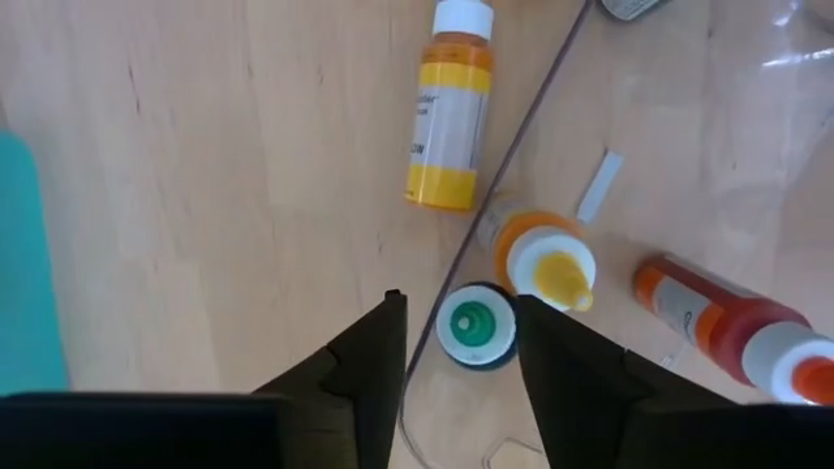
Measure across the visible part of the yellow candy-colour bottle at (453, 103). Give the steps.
Actual size ≈ 3.2 cm
Opposite edges: (418, 99), (486, 107)
Apparent size = √((486 - 418)² + (107 - 99)²) = 68 px
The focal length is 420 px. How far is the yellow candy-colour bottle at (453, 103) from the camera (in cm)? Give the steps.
Depth = focal length · actual size / apparent size = 420 · 3.2 / 68 = 19.8 cm
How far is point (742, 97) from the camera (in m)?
0.219
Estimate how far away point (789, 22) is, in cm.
21.2
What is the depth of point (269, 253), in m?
0.243
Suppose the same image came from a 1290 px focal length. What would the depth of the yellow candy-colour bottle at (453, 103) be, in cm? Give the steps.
Depth = focal length · actual size / apparent size = 1290 · 3.2 / 68 = 60.7 cm
